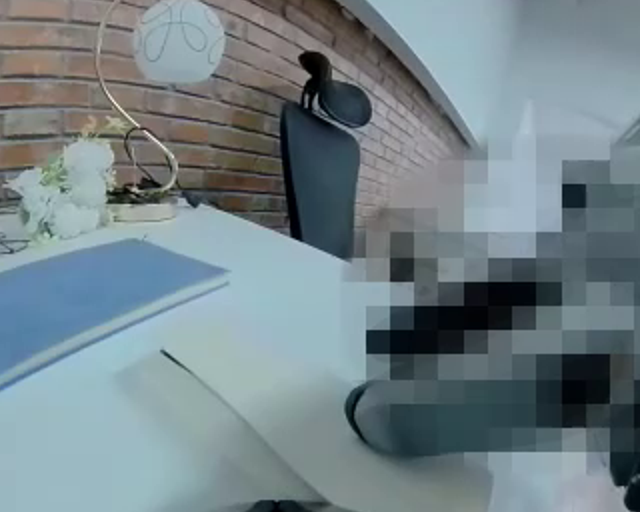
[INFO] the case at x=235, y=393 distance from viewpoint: 5.7 in
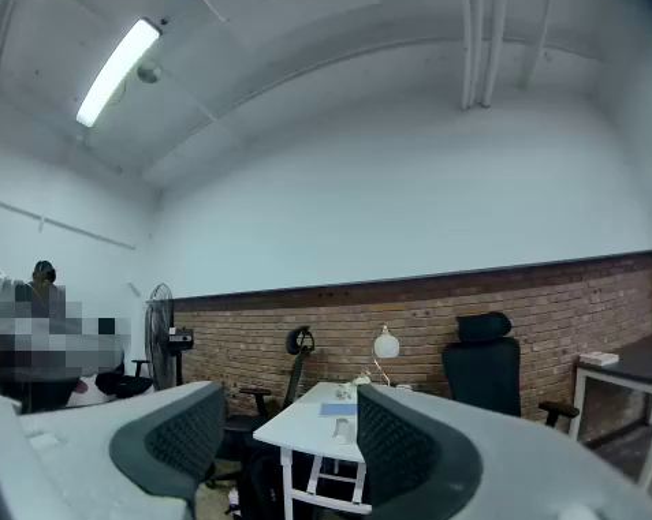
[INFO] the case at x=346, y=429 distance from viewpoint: 25.0 in
